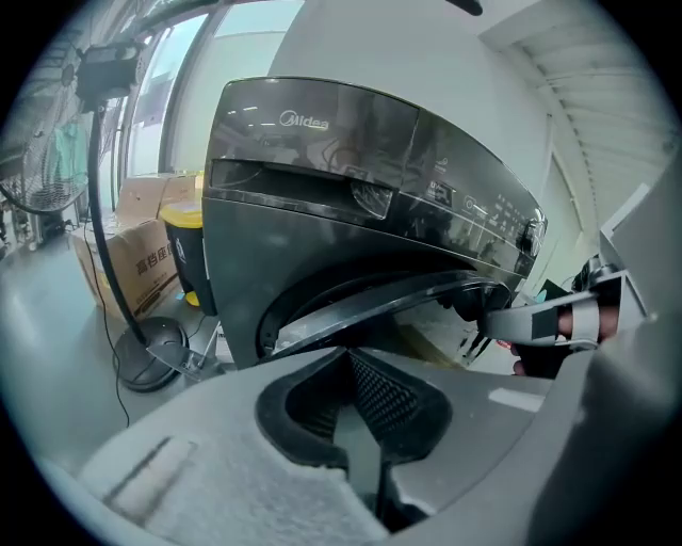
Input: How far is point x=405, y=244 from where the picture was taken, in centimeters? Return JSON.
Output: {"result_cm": 16.4}
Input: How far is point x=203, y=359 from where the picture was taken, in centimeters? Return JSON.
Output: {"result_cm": 48.9}
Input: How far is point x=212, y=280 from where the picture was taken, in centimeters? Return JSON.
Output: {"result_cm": 17.9}
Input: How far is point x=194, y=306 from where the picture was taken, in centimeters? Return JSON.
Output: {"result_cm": 72.1}
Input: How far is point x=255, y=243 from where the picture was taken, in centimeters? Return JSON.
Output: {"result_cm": 15.9}
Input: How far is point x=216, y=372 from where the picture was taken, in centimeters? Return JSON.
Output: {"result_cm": 49.6}
